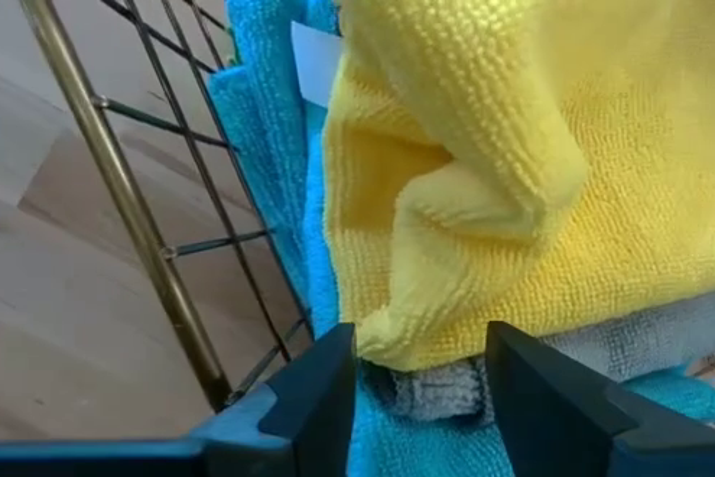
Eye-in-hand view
(1) Imagine wiping the image blank with a sideways stroke beginning at the right border. Does the yellow towel at (574, 179) vanish ahead of the centre point?
Solution: yes
(2) Would a small pan to the left move the grey cloth at (668, 334) closer to the edge of the picture?
Solution: yes
